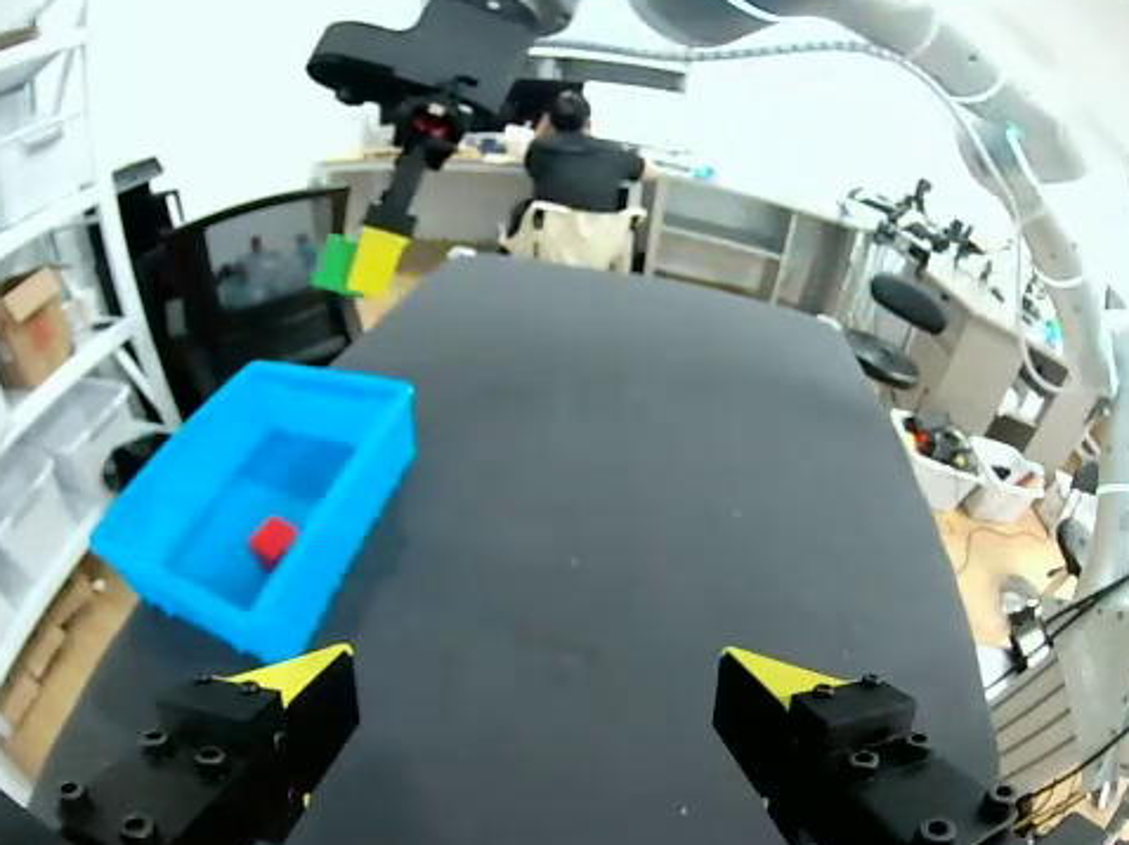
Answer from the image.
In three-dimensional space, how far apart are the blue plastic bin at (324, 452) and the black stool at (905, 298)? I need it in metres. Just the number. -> 1.678
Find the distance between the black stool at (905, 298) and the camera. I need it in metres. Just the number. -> 1.208
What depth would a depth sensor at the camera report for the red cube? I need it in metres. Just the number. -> 0.302
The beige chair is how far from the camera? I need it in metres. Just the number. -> 1.683
